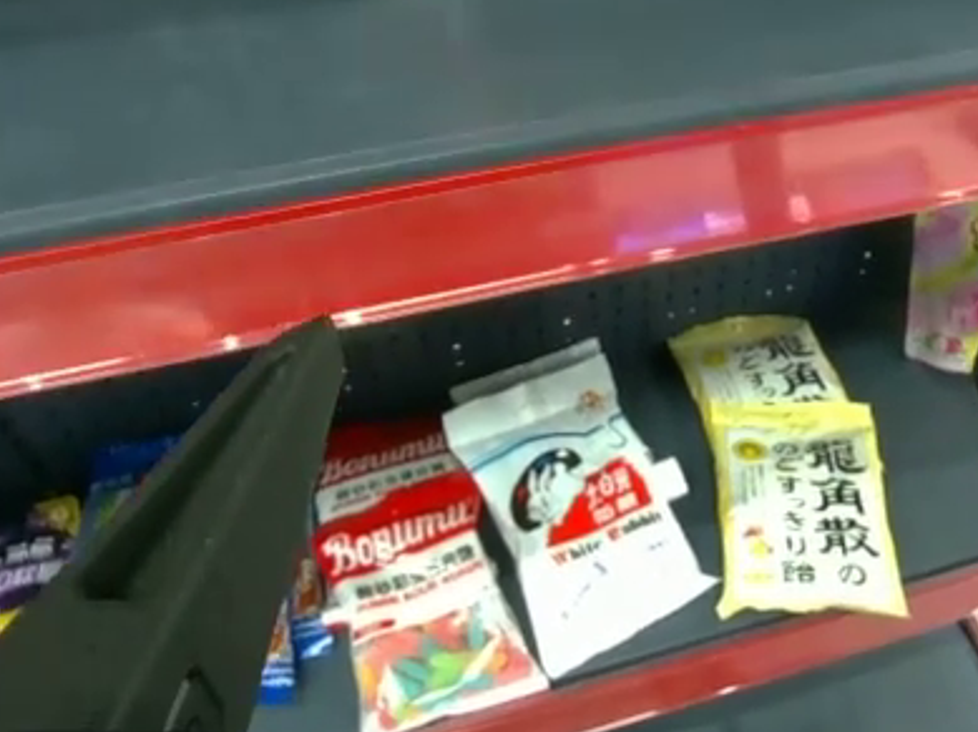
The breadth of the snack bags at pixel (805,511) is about 12.2 centimeters.
